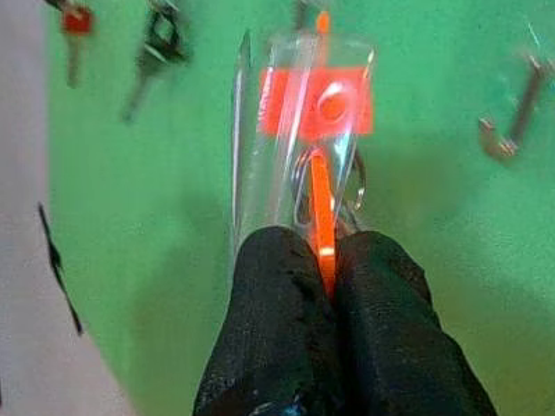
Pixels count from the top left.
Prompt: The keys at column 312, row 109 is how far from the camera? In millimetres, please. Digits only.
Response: 117

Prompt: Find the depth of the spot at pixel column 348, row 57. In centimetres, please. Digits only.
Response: 11.8

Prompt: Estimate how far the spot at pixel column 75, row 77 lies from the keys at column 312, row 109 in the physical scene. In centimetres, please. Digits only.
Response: 32.0

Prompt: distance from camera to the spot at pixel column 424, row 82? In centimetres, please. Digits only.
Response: 16.6

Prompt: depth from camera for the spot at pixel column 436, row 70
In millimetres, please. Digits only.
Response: 163

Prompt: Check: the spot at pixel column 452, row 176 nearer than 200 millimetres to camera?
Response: yes

